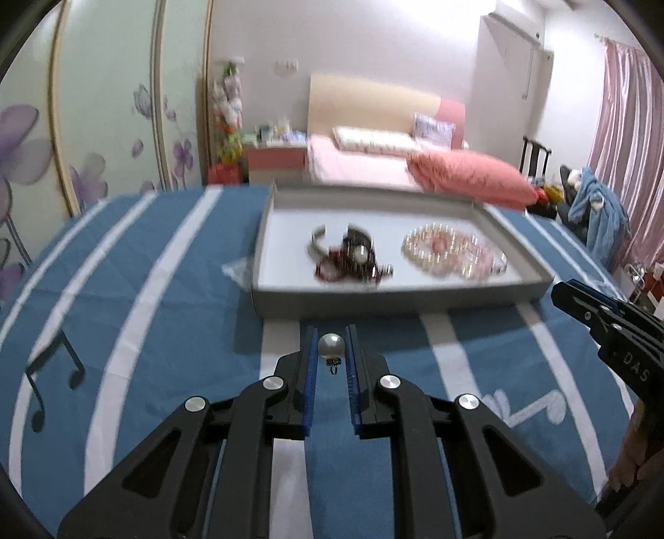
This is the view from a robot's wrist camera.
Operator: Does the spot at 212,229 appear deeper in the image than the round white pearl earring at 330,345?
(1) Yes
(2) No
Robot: 1
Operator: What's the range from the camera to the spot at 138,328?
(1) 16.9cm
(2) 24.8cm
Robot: 1
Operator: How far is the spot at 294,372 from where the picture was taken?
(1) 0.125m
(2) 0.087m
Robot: 2
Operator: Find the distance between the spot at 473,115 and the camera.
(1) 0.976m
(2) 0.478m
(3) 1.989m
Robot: 3
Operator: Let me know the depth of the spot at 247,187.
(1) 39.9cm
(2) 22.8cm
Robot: 1
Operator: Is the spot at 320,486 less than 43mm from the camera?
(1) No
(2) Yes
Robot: 1
